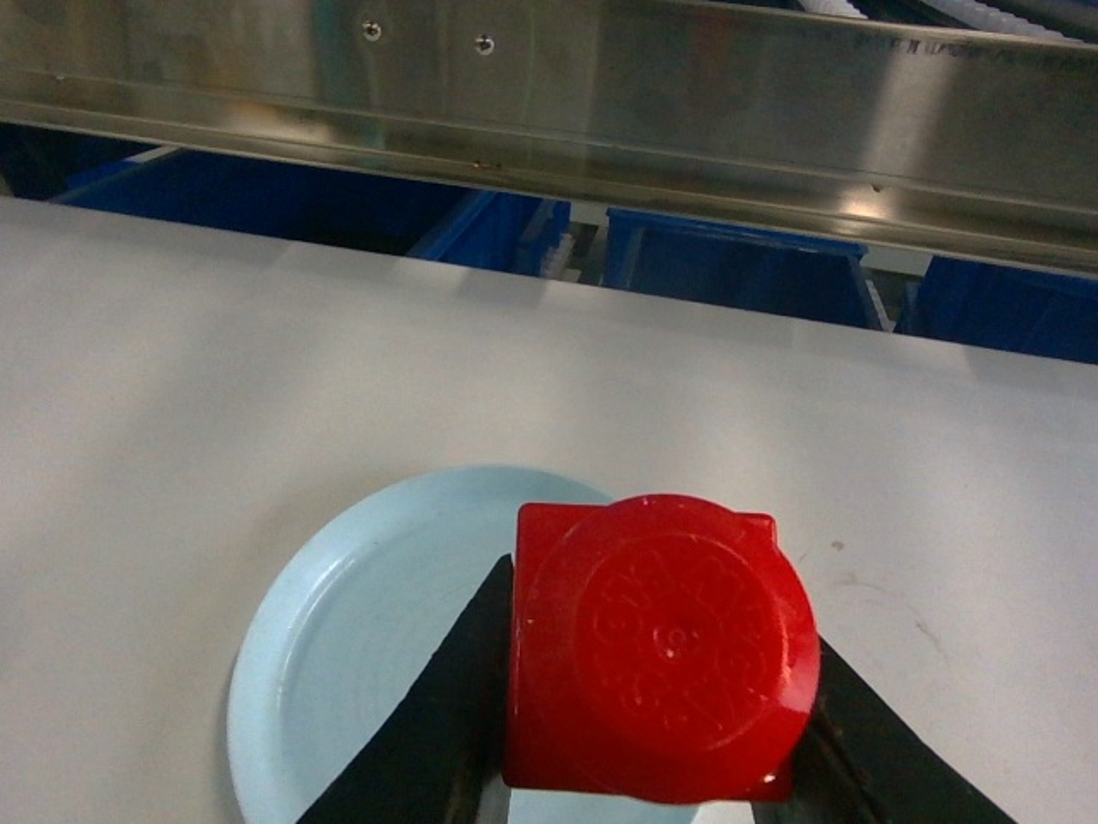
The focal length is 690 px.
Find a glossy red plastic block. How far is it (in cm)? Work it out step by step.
Pixel: (664, 642)
Opposite edges: (511, 640), (819, 656)
Size in the image = √((819 - 511)² + (656 - 640)²) = 308 px
Physical size ≈ 3.1 cm
Distance = focal length · physical size / size in the image = 690 · 3.1 / 308 = 6.9 cm
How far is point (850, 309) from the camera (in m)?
0.967
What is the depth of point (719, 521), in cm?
7.3
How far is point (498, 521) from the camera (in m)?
0.316
